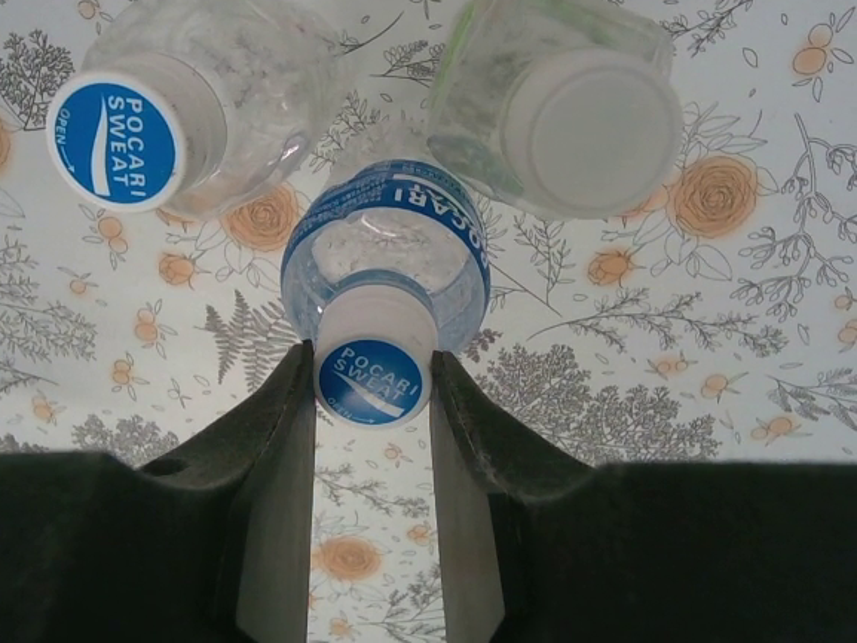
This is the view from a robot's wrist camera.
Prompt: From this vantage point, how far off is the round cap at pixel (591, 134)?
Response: approx. 118 millimetres

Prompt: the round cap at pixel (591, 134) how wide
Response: approx. 36 millimetres

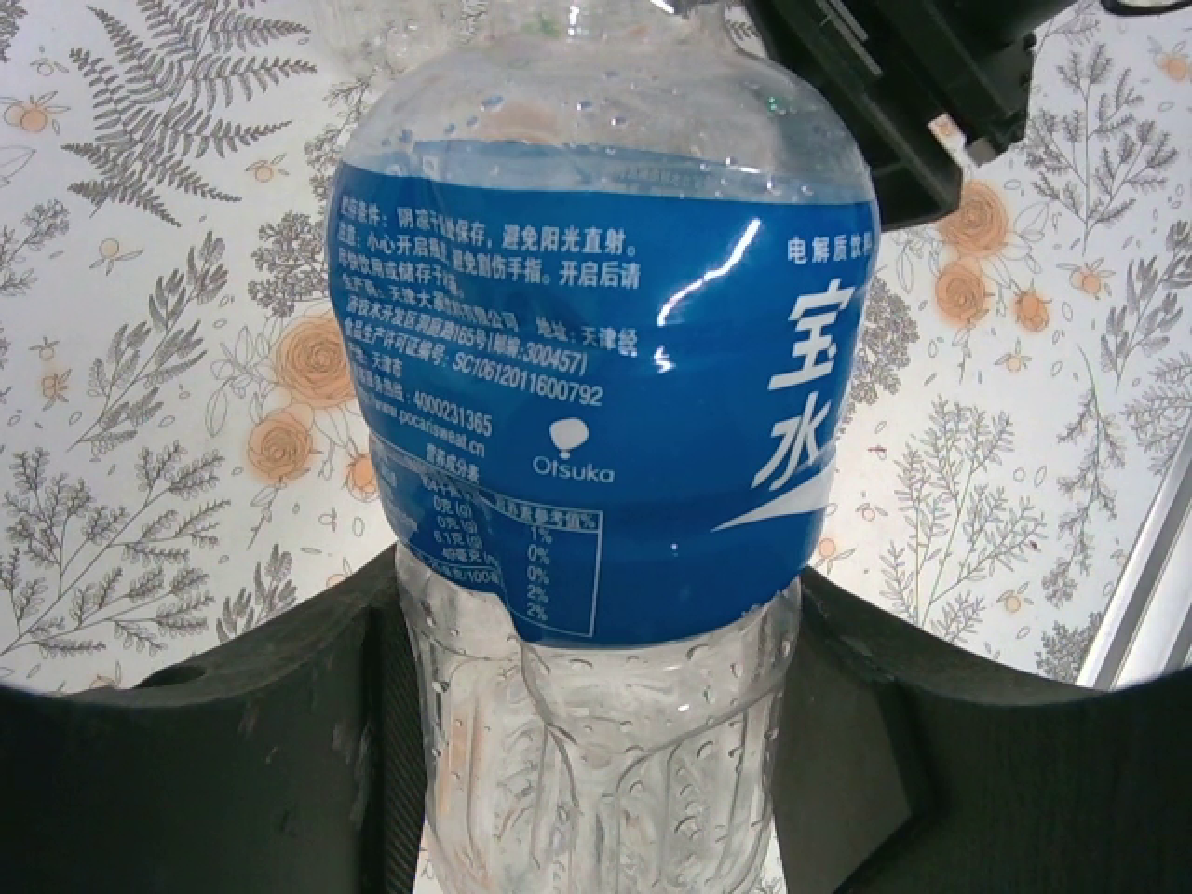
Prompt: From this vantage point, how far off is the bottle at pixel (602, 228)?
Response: approx. 60 millimetres

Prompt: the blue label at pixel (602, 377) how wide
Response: approx. 52 millimetres

